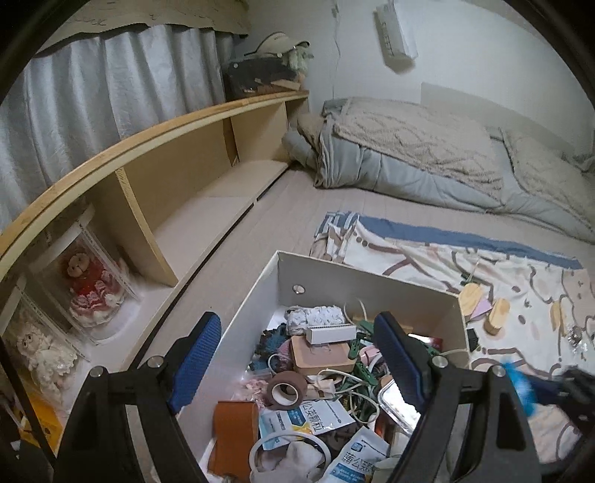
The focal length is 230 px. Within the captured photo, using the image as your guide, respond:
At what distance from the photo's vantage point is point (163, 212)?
60.8 cm

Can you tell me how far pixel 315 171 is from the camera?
2.760 ft

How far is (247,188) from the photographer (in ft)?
2.335

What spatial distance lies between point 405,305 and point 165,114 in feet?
2.645

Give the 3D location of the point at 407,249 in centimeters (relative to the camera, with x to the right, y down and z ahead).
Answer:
(23.6, -1.2, 44.6)

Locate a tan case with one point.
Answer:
[319,356]

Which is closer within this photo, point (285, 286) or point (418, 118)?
point (285, 286)

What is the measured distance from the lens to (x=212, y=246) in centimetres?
49.8

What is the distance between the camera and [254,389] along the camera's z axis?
0.795ft

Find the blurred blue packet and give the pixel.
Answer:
[518,386]

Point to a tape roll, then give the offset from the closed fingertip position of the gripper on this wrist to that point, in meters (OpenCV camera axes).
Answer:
(286,386), offset (-0.010, 0.109, 0.090)

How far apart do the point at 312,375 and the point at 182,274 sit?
0.325 m

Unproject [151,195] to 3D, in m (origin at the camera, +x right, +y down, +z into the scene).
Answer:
(-0.417, -0.173, 0.552)

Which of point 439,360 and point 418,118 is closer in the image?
point 439,360

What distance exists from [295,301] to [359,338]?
116mm

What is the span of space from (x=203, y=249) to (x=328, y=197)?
404 mm

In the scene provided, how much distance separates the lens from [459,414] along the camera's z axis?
0.148 metres

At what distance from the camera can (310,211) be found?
62.4 centimetres

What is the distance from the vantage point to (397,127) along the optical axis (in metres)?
0.641

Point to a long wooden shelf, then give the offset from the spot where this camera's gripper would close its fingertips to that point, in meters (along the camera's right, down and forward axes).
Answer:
(208, 163), offset (-0.326, -0.380, 0.640)

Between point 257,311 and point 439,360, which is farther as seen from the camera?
point 257,311
